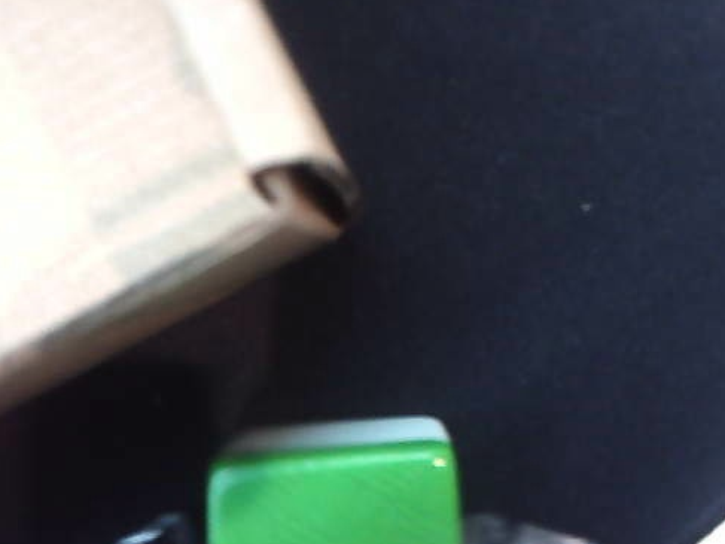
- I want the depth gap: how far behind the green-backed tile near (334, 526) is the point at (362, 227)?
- About 25 mm
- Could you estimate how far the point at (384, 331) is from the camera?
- About 110 mm
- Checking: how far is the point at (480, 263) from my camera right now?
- About 109 mm
